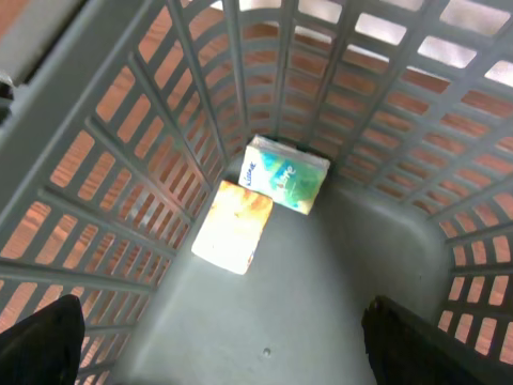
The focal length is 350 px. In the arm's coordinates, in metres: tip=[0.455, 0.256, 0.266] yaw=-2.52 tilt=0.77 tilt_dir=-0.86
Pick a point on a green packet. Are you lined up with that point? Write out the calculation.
Green packet: at (282, 171)
Spot straight below the gripper: (238, 309)
Offset right in the picture ≈ 0.041 m
Offset up in the picture ≈ 0.117 m
Picture right, in the arm's axes = (cos(yaw), sin(yaw)) = (cos(-2.52), sin(-2.52)) = (-0.813, -0.582)
Picture up, in the arm's axes = (-sin(yaw), cos(yaw)) = (0.582, -0.813)
Move = offset right · picture right + offset up · picture up = 0.041 · (-0.813, -0.582) + 0.117 · (0.582, -0.813) = (0.035, -0.119) m
Target = tip + move = (0.455, 0.256) + (0.035, -0.119) = (0.490, 0.137) m
Length of the move = √(0.035² + (-0.119)²) = 0.124 m
Lined up (within 0.02 m)? 0.124 ≥ 0.02, so no
